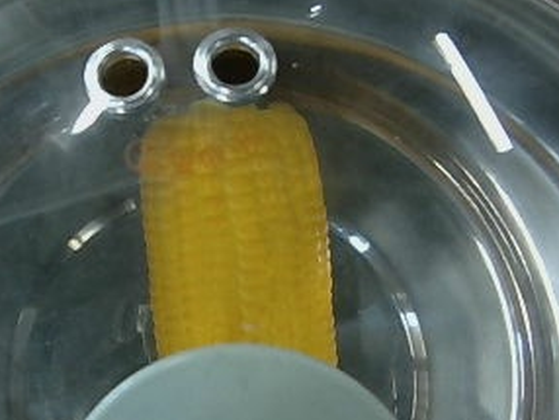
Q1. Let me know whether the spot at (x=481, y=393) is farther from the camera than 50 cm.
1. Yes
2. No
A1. 2.

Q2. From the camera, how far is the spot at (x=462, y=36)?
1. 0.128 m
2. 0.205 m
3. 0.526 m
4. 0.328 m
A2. 2.

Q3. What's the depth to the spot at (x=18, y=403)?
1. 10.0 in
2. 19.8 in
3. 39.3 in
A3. 1.

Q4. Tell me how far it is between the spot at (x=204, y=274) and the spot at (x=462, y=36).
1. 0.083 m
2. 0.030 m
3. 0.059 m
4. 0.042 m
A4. 1.

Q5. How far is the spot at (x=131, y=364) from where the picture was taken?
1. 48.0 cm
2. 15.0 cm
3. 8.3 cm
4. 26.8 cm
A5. 4.

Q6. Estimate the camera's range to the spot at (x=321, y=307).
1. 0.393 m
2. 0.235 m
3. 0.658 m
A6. 2.

